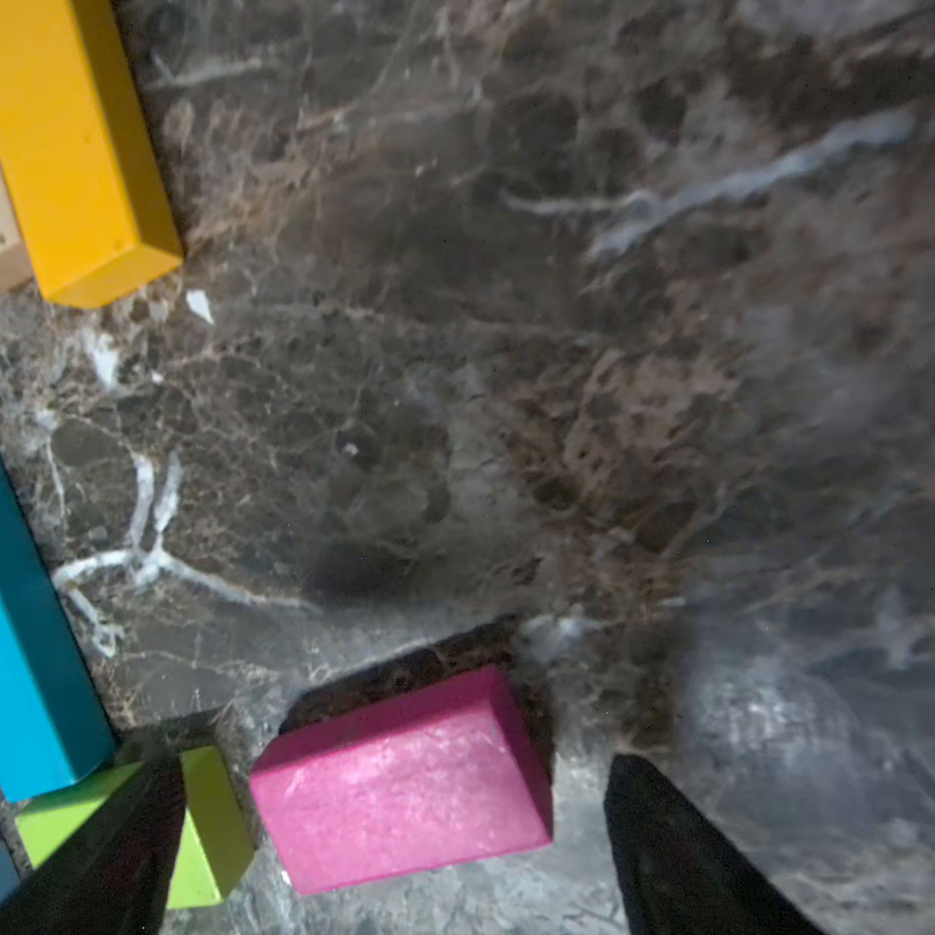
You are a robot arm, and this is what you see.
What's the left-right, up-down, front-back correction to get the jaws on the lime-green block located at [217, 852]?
4 centimeters to the left, 4 centimeters down and 1 centimeter forward
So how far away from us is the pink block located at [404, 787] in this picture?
11 centimeters
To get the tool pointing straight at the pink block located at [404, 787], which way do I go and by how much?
0 centimeters to the right and 1 centimeter down
